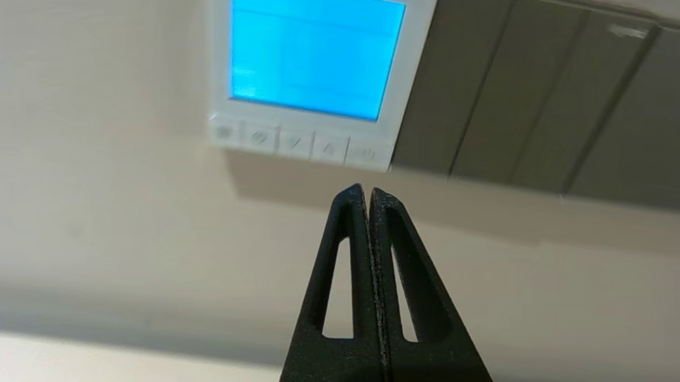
From the lens, pixel 90,363 is about 29.9 cm away.
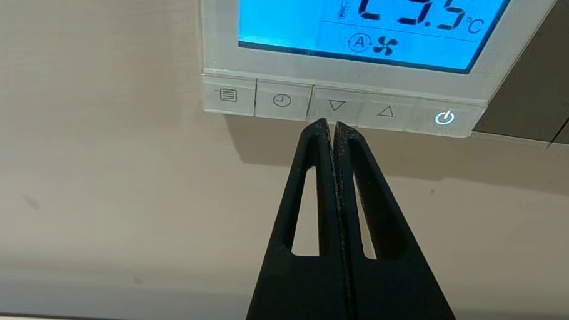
From the lens, the down-arrow button at 337,105 is about 12.4 cm away.
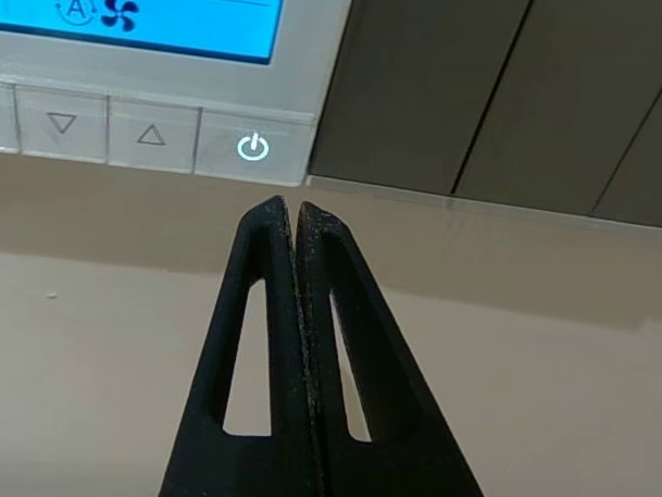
From the lens, the lit power button at 253,148 is about 13.0 cm away.
